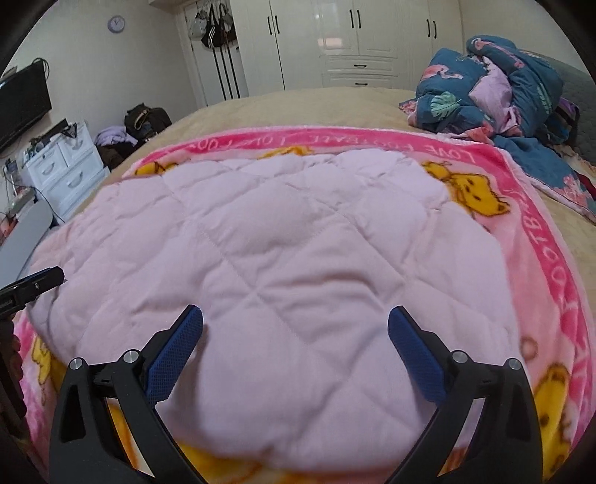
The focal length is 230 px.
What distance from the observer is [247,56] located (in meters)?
1.734

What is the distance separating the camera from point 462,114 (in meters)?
0.436

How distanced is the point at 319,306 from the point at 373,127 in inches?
24.38

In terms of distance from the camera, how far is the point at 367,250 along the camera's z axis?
13.2 centimetres

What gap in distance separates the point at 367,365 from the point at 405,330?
2.3 cm

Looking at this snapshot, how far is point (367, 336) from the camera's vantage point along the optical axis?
98 mm

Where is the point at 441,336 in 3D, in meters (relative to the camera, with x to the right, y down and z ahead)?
(0.072, 0.046, 0.090)

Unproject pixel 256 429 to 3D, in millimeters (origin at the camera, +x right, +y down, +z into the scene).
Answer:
(-17, 80, 74)

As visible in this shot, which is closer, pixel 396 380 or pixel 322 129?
pixel 396 380

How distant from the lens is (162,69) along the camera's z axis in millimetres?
1794

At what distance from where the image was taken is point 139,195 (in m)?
0.209

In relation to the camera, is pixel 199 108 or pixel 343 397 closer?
pixel 343 397

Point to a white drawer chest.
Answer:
(63,171)

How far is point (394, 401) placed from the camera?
0.077 m

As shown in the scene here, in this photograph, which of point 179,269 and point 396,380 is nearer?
point 396,380

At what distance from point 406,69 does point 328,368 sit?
2.636 m

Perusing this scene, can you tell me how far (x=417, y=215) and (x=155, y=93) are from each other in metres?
2.958

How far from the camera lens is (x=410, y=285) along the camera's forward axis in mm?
114
